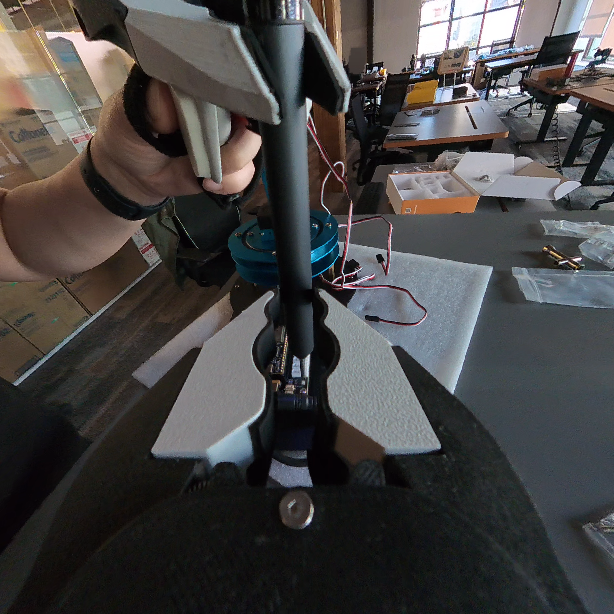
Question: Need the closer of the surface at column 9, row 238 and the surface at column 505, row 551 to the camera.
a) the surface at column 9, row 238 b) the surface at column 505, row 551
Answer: b

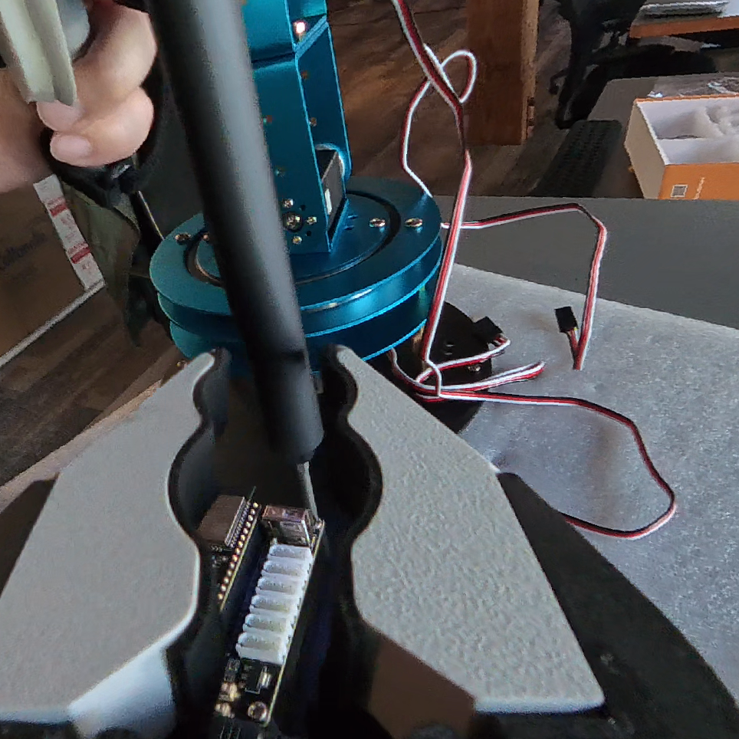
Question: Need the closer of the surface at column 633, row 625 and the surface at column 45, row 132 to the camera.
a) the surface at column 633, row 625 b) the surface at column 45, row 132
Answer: a

